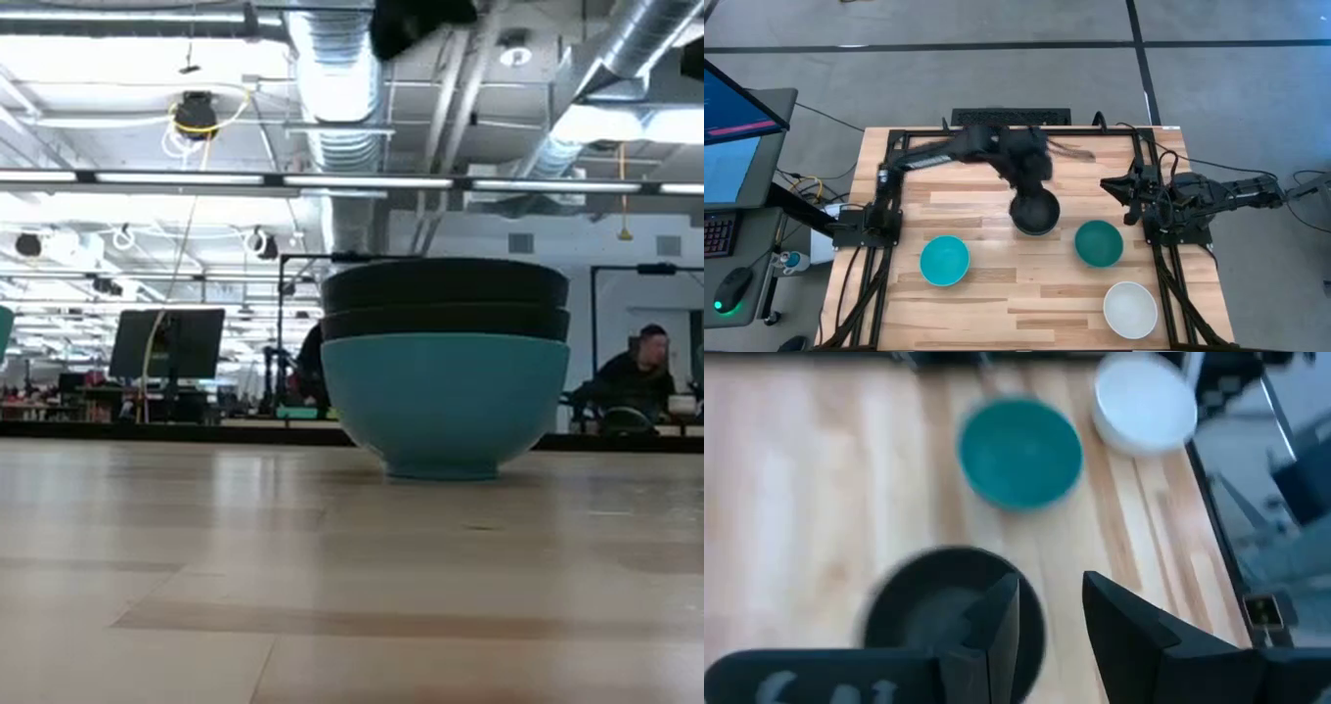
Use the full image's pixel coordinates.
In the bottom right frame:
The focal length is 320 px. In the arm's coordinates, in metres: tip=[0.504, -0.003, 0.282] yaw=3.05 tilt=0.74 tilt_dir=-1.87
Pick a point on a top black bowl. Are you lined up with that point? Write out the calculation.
Top black bowl: at (939, 611)
Going straight down, the gripper lands at: (987, 634)
Error right in the picture ≈ -0.054 m
Error up in the picture ≈ 0.018 m
Picture right, in the arm's axes = (cos(yaw), sin(yaw)) = (cos(3.05), sin(3.05)) = (-0.996, 0.091)
Picture up, in the arm's axes = (-sin(yaw), cos(yaw)) = (-0.091, -0.996)
Move = error right * picture right + error up * picture up = -0.054 * (-0.996, 0.091) + 0.018 * (-0.091, -0.996) = (0.052, -0.023) m
New position = tip + move = (0.504, -0.003) + (0.052, -0.023) = (0.556, -0.026) m
Distance to move = sqrt(0.052^2 + (-0.023)^2) = 0.057 m
Lined up (within 0.02 m)? 0.057 >= 0.02, so no
